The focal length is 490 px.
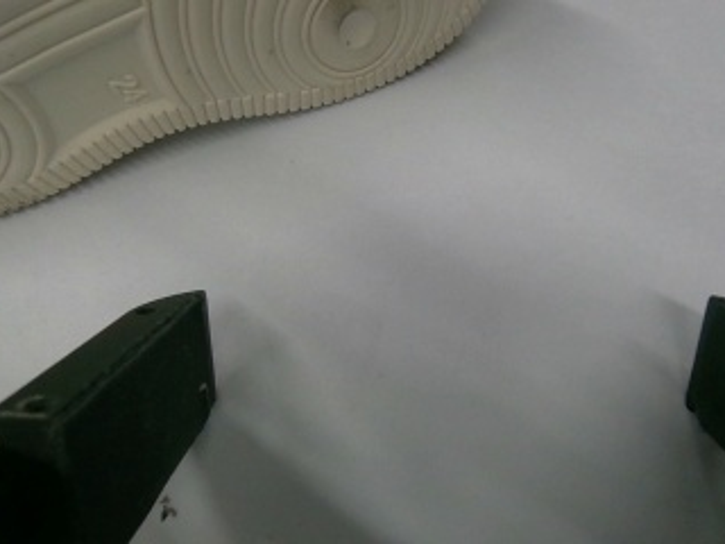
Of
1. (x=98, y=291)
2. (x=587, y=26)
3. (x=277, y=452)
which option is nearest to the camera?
(x=277, y=452)

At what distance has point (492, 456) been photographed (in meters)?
0.094

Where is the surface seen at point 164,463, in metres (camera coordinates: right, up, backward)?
(-0.029, -0.028, -0.075)

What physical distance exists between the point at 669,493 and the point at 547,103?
99 mm

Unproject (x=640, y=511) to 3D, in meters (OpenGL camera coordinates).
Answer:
(0.053, -0.046, -0.090)

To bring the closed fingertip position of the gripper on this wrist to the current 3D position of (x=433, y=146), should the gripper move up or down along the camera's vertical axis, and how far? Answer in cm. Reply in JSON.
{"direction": "up", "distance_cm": 3.7}

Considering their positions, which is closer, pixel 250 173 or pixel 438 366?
pixel 438 366

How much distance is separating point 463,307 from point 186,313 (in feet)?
0.185

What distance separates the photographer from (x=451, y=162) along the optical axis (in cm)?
11.8

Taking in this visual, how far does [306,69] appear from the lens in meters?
0.125

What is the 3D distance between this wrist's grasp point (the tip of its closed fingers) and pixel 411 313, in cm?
1.0

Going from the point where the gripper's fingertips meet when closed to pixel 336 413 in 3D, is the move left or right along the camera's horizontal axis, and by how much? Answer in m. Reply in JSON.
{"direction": "left", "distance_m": 0.022}

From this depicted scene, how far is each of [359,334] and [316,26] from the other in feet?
0.253

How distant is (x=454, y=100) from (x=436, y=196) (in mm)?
34

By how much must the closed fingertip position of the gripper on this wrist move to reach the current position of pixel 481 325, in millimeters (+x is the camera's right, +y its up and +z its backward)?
(8, -5, 6)

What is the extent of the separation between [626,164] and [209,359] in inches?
4.34

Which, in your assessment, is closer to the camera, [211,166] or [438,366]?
[438,366]

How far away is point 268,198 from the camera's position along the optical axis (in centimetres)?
11.4

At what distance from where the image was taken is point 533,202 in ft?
0.391

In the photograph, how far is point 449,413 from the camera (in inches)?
3.86

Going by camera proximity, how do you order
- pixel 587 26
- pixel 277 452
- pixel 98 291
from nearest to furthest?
1. pixel 277 452
2. pixel 98 291
3. pixel 587 26

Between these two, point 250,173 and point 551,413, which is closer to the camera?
point 551,413

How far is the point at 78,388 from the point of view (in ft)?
0.195

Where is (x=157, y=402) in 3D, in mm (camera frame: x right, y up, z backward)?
(-29, -19, -73)

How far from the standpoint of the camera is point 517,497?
0.091 metres

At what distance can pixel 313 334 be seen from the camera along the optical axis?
0.312 ft
